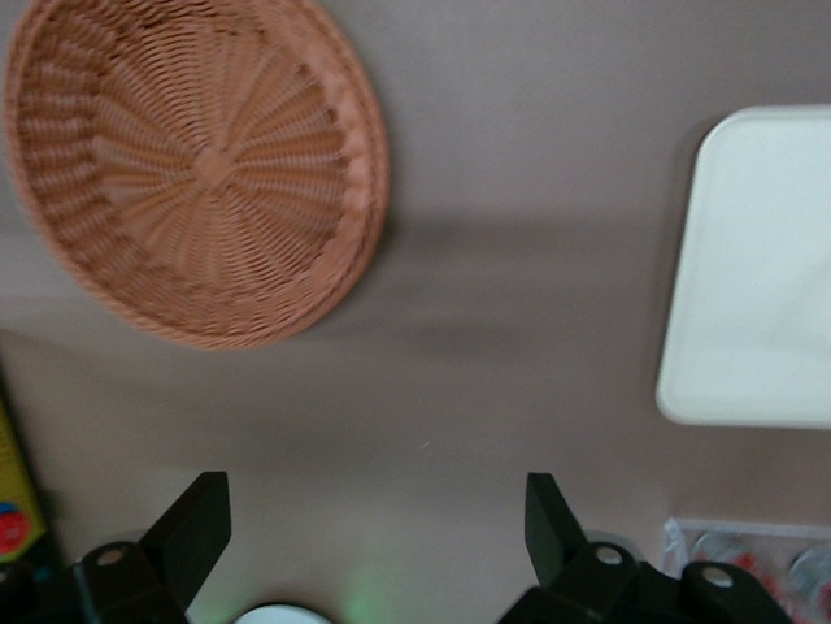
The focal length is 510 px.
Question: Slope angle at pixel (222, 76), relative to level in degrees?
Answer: ~1°

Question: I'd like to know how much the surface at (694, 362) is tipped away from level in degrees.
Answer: ~0°

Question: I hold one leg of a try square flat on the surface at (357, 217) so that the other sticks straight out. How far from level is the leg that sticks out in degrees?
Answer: ~41°

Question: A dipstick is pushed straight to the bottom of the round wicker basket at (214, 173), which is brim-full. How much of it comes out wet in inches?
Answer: ~1.7 inches

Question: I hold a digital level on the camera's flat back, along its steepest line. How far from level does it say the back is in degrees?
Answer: ~21°

